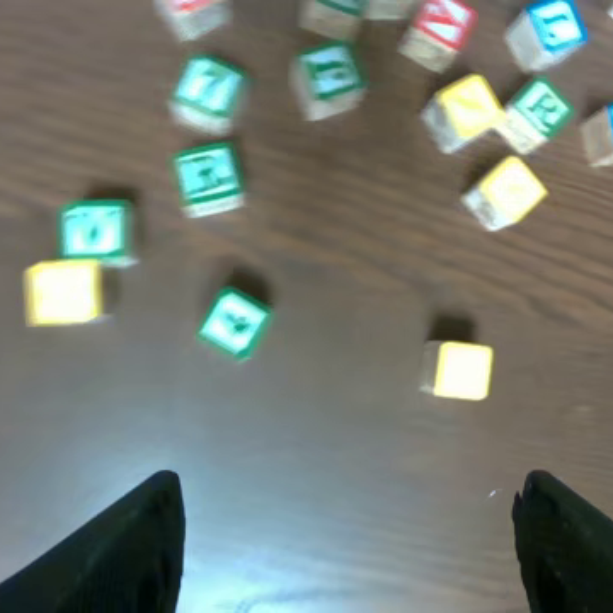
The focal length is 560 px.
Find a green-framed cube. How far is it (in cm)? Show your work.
Position in the image: (237, 320)
Opposite edges: (221, 350), (250, 298)
Span in the image = √((250 − 221)² + (350 − 298)²) = 60 px
True span ≈ 3.1 cm
Depth = focal length × true span / span in the image = 560 × 3.1 / 60 = 28.9 cm
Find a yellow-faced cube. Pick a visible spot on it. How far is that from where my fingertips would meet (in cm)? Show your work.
Where the fingertips would meet: at (340, 502), depth ≈ 9.5 cm
Yellow-faced cube: at (63, 288), depth ≈ 27.9 cm
Ahead = object depth − fingertip depth = 27.9 − 9.5 = 18.4 cm
Right of the fingertips ≈ -14.2 cm
Down from the fingertips ≈ -4.3 cm
Distance = √(ahead² + right² + down²) = √(18.4² + (-14.2)² + (-4.3)²) = 23.6 cm
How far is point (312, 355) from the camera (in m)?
0.330
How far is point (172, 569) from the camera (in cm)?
9.1
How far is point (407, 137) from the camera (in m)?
0.346
